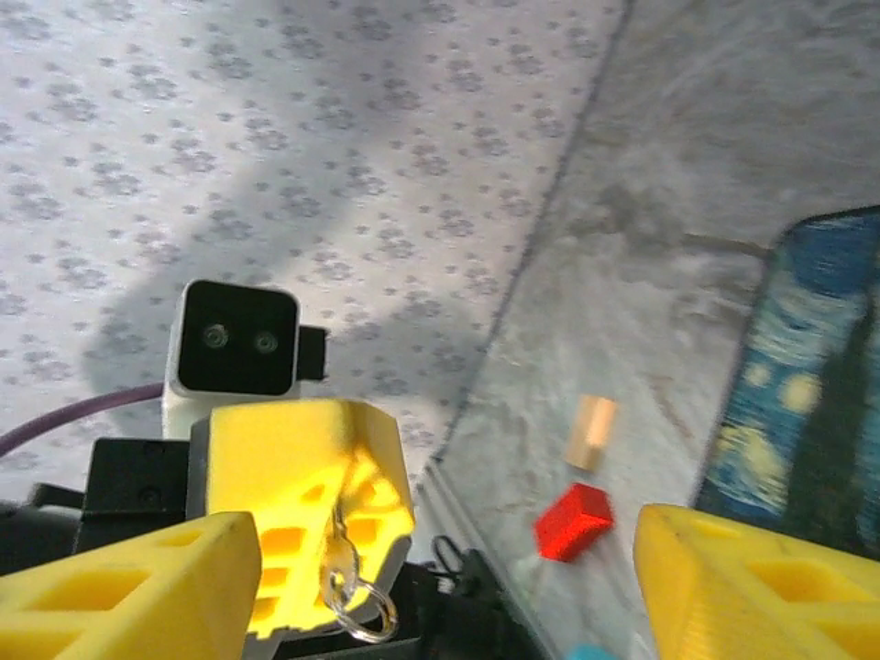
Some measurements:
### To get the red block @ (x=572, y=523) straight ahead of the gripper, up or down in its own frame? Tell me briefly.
It's down.

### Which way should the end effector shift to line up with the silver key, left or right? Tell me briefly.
I'm going with left.

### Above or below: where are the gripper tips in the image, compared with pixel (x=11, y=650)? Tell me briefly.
The gripper tips appear above pixel (x=11, y=650) in the image.

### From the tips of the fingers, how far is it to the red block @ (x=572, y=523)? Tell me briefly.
About 32.8cm from the red block @ (x=572, y=523).

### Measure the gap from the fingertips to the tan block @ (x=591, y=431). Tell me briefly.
I'd put it at 36.3cm.

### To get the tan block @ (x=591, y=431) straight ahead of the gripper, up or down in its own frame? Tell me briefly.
Move down.

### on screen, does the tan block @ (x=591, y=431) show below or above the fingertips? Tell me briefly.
The tan block @ (x=591, y=431) appears above the fingertips in the image.

